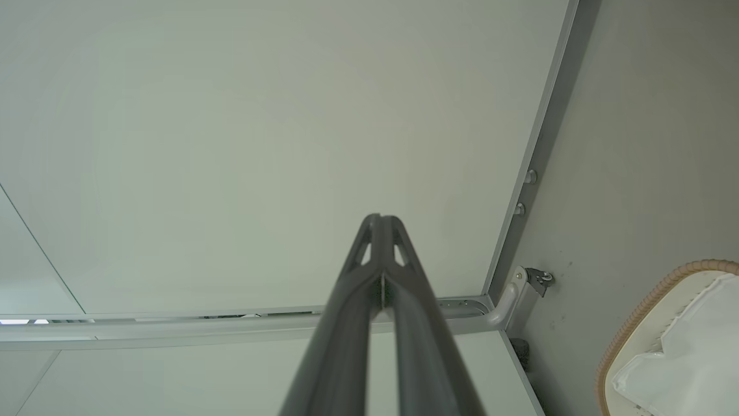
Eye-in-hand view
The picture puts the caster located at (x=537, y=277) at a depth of 29 inches.
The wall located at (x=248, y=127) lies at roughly 25 inches from the camera.
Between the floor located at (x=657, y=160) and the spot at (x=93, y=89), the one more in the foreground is the floor located at (x=657, y=160).
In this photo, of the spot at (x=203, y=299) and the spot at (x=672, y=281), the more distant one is the spot at (x=203, y=299).
